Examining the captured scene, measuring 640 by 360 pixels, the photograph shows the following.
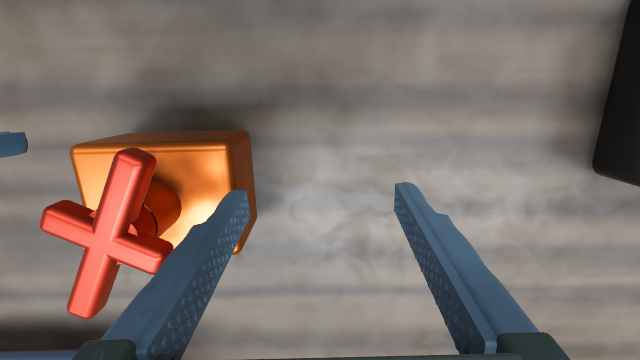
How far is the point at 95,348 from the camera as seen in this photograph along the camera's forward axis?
2.80 inches

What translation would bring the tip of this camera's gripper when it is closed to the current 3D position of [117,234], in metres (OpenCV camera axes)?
(-0.090, 0.013, -0.035)

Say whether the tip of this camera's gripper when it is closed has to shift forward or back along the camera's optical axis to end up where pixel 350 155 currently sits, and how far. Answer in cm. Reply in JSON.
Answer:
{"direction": "forward", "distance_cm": 6.6}

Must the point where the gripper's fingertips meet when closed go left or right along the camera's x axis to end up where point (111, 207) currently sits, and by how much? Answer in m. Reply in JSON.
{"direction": "left", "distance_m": 0.090}

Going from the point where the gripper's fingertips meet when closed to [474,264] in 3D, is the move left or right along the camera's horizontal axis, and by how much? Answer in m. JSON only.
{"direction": "right", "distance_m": 0.049}

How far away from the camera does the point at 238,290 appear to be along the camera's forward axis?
267 mm

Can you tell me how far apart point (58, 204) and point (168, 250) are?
0.051 m

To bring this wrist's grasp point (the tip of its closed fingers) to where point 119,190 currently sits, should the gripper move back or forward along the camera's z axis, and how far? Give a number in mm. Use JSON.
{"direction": "back", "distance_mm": 41}

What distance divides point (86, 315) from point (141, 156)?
8.5cm

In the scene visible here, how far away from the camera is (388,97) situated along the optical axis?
0.729 feet

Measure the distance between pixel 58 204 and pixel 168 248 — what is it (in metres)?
0.050

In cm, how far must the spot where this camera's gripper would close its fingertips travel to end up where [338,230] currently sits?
9.1

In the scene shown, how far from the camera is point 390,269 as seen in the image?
0.262m

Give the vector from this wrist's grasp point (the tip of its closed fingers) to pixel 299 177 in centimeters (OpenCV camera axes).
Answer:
(-1.7, -1.3, 7.1)

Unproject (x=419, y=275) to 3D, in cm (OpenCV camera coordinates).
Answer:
(8.7, 8.4, 26.4)

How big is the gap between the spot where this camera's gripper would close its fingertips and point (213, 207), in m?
0.066

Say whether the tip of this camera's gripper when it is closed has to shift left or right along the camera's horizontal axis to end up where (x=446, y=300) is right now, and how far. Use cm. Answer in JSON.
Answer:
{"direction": "right", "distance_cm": 3.9}

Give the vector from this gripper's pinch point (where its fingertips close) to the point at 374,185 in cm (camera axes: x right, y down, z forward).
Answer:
(4.3, -0.7, 7.3)

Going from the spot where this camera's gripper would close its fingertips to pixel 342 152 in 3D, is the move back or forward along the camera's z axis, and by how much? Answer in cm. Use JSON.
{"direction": "forward", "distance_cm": 6.6}

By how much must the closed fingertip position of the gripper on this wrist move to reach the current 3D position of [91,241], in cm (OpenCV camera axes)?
(-10.2, 1.6, -3.5)
